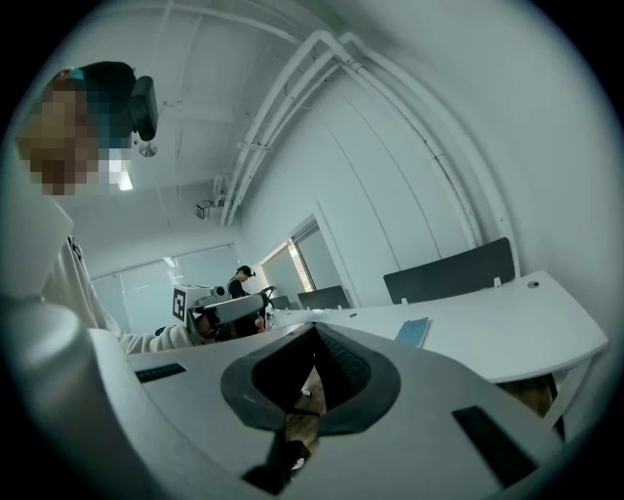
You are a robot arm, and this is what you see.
Depth of pixel (195, 267) from the viewer? Its depth is about 2.34 m.
how far is pixel (327, 163) from pixel (278, 347) in real life 1.46 m
Is pixel (323, 339) more in the foreground than pixel (222, 257)? Return a boolean. True
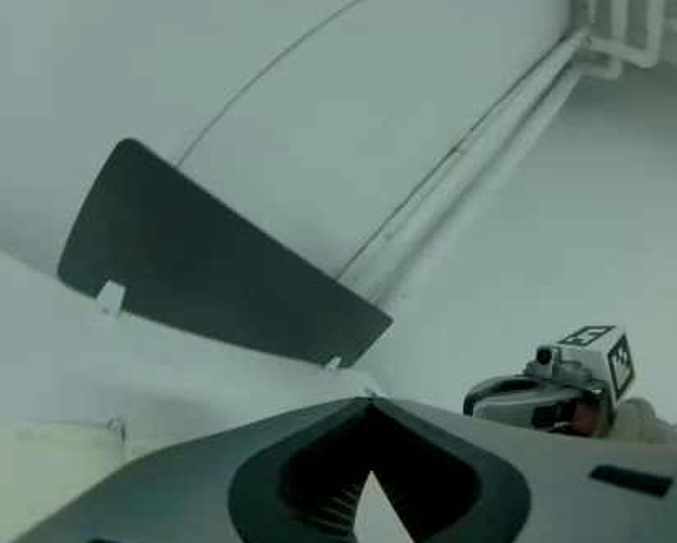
Depth of pixel (273, 395) from the viewer? Its depth is about 0.49 m.
how far is pixel (196, 298) from pixel (401, 301) in real life 0.63 m
Is pixel (184, 97) more in the foreground than pixel (396, 417)? Return a boolean. False
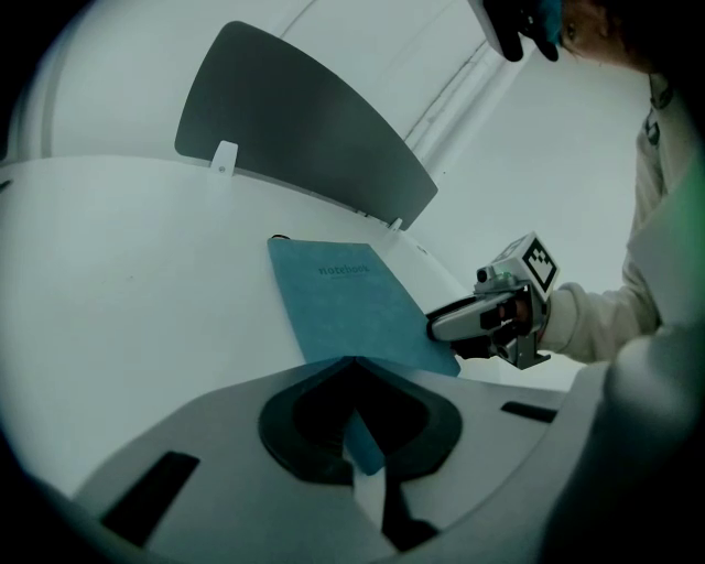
Depth of pixel (310, 353) from the viewer? Its depth is about 0.12 m.
how far is pixel (300, 183) from pixel (310, 353) in real life 0.36 m
Is pixel (273, 198) more in the foreground than pixel (300, 183)? Return a boolean. True
